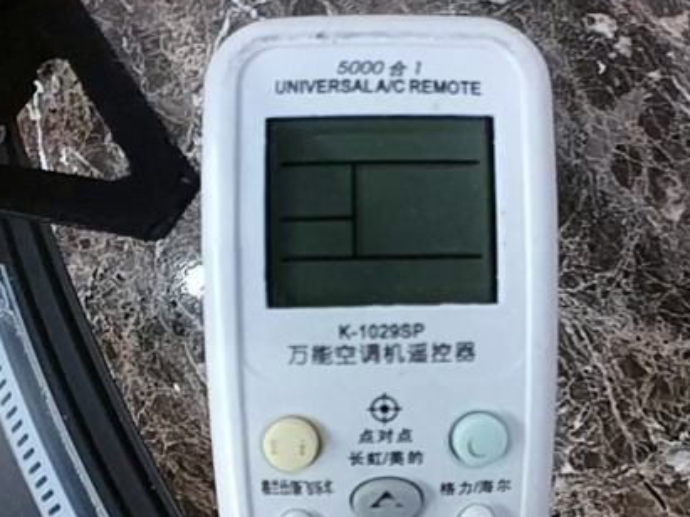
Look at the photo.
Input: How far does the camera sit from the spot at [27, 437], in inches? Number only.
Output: 13.8
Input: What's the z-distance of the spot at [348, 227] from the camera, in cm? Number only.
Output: 7.3
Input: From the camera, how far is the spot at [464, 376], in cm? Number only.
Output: 7.2
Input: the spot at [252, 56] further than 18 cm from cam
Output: no
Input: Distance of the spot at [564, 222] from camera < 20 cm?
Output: no
